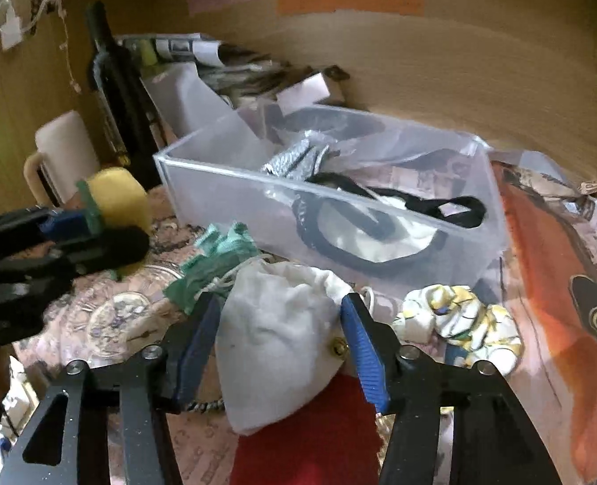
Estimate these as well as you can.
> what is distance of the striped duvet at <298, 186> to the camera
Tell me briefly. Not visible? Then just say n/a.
n/a
> Pixel <118, 211> to pixel <225, 333>, how far? Answer in a sentence.
Measured in 3D, the distance from pixel <118, 211> to pixel <225, 333> is 74 mm.
> Point to the bin, then give the depth in millimetres. Not visible? Then just say n/a.
<241, 187>, 176 mm
> Locate the white mug and estimate the distance from the camera (millimetres). Not visible? Then just say n/a.
<60, 151>, 245 mm
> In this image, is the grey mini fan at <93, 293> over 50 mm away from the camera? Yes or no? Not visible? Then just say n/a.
n/a
> At which pixel can you see a red cloth, and how far away, in millimetres? Not visible? Then just say n/a.
<312, 448>, 109 mm
> Locate the green cloth with one point. Not visible? Then just say n/a.
<215, 262>
